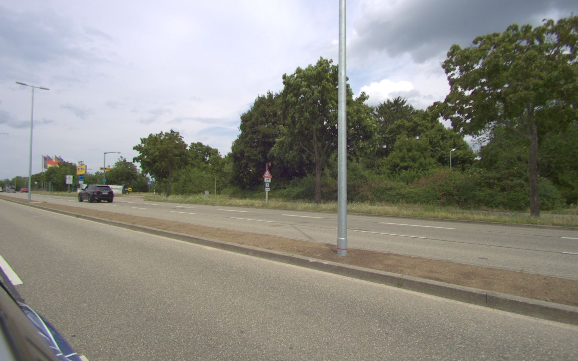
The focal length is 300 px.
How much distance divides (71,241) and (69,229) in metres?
3.02

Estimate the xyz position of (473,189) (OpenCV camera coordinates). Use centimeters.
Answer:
(1282, 70, 2043)

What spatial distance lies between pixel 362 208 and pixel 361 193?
20.0ft

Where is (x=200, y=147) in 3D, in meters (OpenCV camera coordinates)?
(-22.25, -8.13, 79.38)

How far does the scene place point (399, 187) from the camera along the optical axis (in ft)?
79.9

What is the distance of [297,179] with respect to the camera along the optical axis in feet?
129

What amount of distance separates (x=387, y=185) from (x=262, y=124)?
1558 centimetres

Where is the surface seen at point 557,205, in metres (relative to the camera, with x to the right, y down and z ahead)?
(16.28, 1.52, 17.94)

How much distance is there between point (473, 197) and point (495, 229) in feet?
32.8

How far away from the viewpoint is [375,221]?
14761 mm

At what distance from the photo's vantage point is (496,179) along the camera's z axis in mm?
20478

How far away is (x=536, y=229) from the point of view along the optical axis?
11.7 m

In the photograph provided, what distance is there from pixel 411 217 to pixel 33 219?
19.0 metres

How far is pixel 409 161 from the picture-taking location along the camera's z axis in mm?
35564

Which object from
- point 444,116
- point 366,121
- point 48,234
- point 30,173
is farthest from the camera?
point 30,173

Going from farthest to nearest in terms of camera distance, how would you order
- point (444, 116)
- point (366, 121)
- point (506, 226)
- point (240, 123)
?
point (240, 123) > point (366, 121) > point (444, 116) > point (506, 226)

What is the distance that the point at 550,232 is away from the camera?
427 inches

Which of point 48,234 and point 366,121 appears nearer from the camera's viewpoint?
point 48,234

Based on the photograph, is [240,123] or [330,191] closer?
[330,191]

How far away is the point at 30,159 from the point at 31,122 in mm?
3237

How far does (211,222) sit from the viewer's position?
42.8ft

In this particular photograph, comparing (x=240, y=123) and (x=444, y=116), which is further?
(x=240, y=123)

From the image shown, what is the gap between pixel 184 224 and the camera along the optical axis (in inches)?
441
